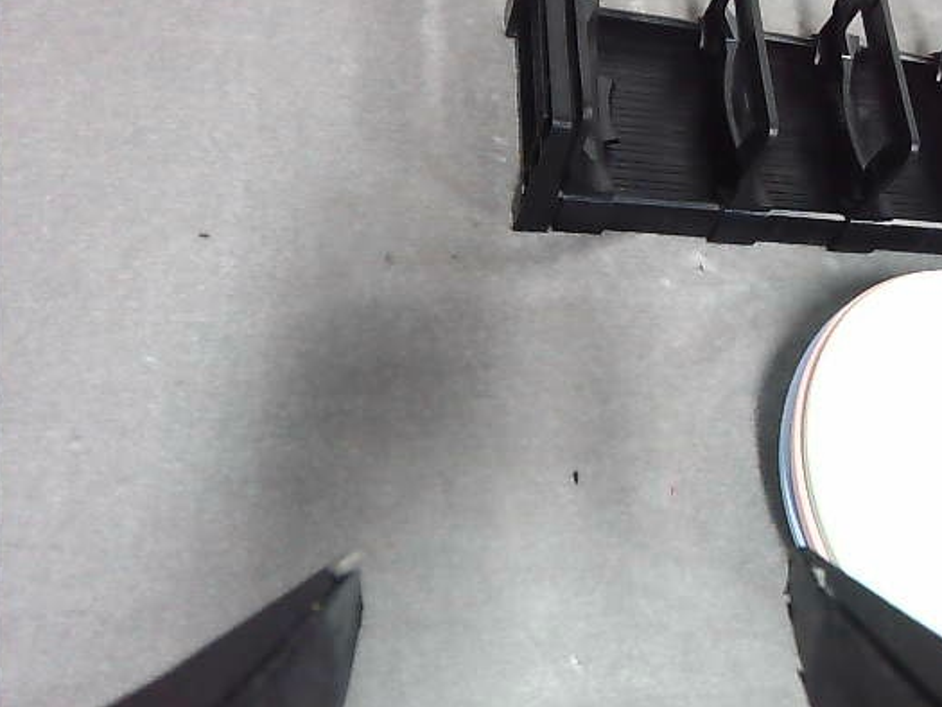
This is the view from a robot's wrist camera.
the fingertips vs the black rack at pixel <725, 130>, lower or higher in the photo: lower
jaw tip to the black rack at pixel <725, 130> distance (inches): 12.3
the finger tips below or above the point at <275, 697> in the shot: above
